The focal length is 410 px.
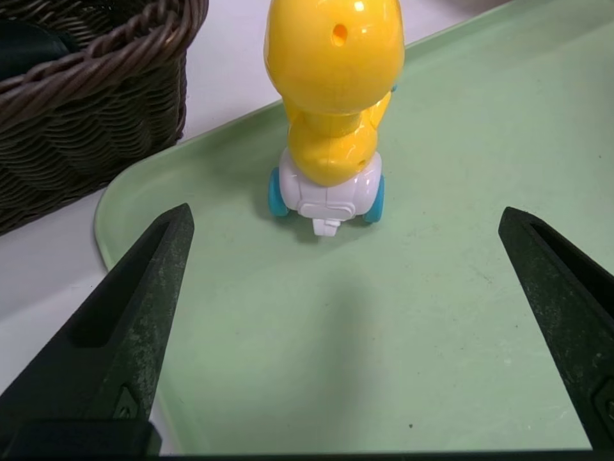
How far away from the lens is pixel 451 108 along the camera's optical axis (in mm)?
249

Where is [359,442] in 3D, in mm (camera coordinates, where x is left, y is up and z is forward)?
(-22, -89, 171)

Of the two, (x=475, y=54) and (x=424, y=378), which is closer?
(x=424, y=378)

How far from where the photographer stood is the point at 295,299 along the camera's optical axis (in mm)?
199

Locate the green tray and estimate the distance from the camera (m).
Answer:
(483,193), 0.222 m

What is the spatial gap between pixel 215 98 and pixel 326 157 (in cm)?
12.3

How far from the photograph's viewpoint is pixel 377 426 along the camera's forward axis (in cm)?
17.3

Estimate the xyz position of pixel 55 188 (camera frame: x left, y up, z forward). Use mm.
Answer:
(126, 21, 209)

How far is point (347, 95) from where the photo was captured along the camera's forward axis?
0.459 ft

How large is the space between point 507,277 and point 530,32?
0.598 ft

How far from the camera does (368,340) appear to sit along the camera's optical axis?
189mm

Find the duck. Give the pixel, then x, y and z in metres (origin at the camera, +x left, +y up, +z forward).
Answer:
(332, 109), at (-0.009, 0.043, 0.147)

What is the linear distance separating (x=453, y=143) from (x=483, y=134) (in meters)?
0.019

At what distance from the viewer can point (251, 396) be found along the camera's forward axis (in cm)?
18.1

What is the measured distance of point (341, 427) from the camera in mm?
174

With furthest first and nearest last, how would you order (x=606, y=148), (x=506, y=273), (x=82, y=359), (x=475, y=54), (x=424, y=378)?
1. (x=475, y=54)
2. (x=606, y=148)
3. (x=506, y=273)
4. (x=424, y=378)
5. (x=82, y=359)

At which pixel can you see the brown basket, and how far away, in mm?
(36, 129), 153 mm

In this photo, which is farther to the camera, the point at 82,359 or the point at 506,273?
the point at 506,273

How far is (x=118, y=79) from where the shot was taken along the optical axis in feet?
0.479

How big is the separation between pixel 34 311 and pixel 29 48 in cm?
13.5
